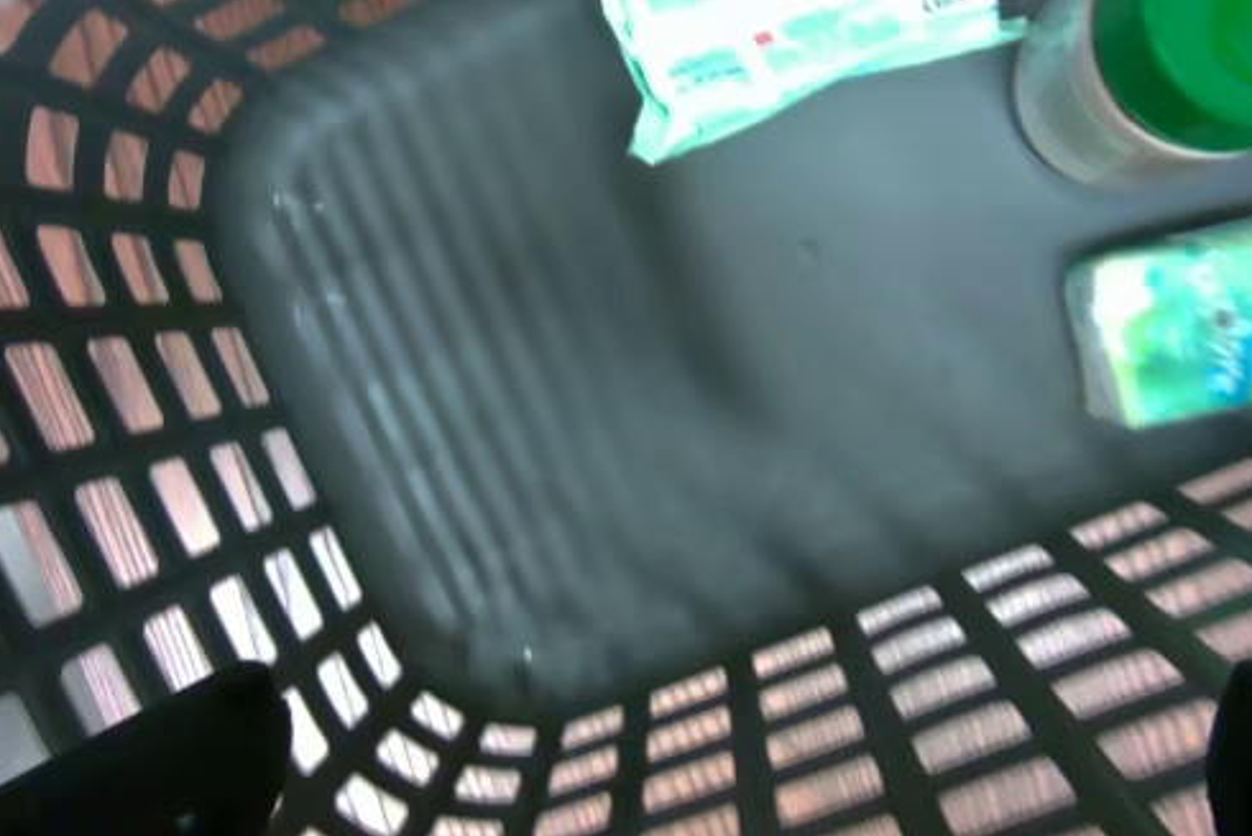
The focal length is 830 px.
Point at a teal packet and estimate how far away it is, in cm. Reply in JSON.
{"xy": [1214, 308], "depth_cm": 24.5}
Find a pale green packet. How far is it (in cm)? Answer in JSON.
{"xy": [742, 31], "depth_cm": 24.0}
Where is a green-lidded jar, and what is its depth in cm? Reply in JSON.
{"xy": [1214, 52], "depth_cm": 18.5}
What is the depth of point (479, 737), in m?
0.272
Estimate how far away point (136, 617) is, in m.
0.192
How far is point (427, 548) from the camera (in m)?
0.290
